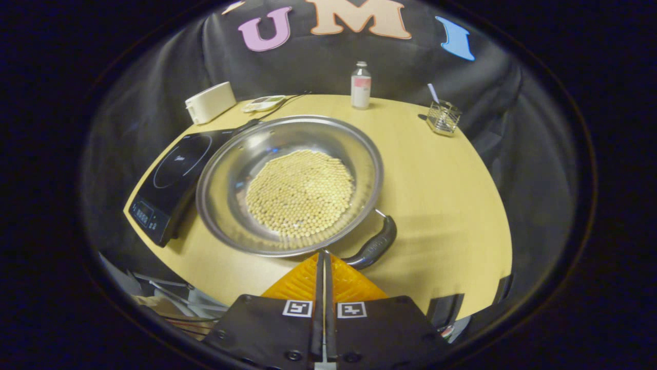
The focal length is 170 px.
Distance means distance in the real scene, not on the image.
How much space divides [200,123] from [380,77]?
73.1 centimetres

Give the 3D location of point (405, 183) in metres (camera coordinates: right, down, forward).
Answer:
(0.135, -0.012, 0.270)

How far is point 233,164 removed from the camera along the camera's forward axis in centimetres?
25.1

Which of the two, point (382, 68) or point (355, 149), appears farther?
point (382, 68)

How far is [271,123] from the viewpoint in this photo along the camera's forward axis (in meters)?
0.270

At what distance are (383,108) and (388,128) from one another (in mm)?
164

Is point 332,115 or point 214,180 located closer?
point 214,180

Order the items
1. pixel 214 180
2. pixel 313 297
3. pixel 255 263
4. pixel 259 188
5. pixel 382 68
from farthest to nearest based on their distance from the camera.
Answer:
pixel 382 68
pixel 259 188
pixel 214 180
pixel 255 263
pixel 313 297

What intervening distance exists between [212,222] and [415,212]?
286mm

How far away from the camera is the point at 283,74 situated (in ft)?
1.709

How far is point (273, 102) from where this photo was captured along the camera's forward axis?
0.513m

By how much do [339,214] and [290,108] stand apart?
47.6 cm

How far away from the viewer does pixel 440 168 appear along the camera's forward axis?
0.957 ft

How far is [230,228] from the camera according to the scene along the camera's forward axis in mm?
180

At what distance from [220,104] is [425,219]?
0.803 m

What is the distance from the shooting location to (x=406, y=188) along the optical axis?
0.859 feet

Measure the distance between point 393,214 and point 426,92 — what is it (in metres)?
0.614

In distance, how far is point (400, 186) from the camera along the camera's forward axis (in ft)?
0.870

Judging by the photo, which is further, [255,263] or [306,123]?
[306,123]

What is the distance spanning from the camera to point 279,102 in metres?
0.530

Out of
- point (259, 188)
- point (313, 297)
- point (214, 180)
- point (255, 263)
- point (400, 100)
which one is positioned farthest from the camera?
point (400, 100)

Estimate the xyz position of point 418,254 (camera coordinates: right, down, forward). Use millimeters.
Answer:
(121, 100, 185)

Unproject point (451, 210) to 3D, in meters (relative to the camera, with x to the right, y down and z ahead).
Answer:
(0.209, 0.041, 0.224)
